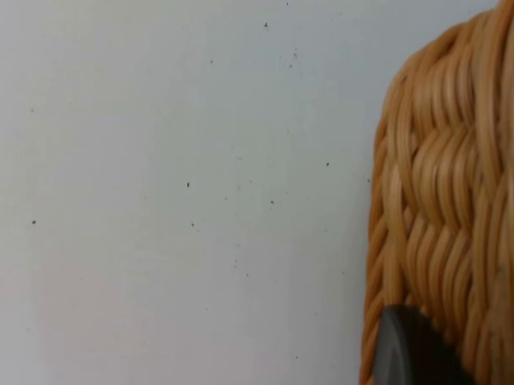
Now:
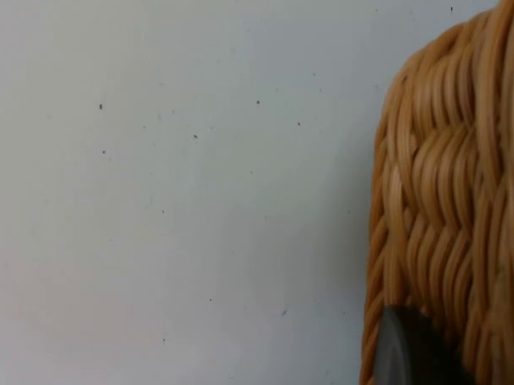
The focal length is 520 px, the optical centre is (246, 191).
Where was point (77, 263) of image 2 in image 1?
[168, 321]
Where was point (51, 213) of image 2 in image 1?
[144, 276]
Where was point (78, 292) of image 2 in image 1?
[170, 348]
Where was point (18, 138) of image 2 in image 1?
[115, 212]
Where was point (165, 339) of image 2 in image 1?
out of view
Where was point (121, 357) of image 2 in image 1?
out of view
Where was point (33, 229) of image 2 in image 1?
[130, 291]
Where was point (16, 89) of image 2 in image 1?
[112, 170]
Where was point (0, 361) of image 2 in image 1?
out of view
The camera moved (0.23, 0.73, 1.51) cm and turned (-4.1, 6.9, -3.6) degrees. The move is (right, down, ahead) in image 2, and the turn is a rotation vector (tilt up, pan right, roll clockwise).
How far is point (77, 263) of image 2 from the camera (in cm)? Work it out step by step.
Same point in image 1: (168, 321)
Lens distortion: small
Corrected for the turn = (168, 321) rotated by (4.1, -6.9, 3.6) degrees = (97, 278)
Disparity in x = 97 - 77 = 20 px
Pixels from centre = 97 - 246 = -149 px
Depth = (focal length · move right - pixels from centre · move ahead) / disparity = (520 · 0.23 - (-149) · 1.51) / 20 = (119.6 - (-224.99)) / 20 = 344.59 / 20 = 17.2 cm
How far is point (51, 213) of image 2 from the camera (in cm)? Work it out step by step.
Same point in image 1: (144, 276)
Lens distortion: small
Corrected for the turn = (144, 276) rotated by (4.1, -6.9, 3.6) degrees = (74, 232)
Disparity in x = 74 - 51 = 23 px
Pixels from centre = 74 - 246 = -172 px
Depth = (focal length · move right - pixels from centre · move ahead) / disparity = (520 · 0.23 - (-172) · 1.51) / 23 = (119.6 - (-259.72)) / 23 = 379.32 / 23 = 16.5 cm
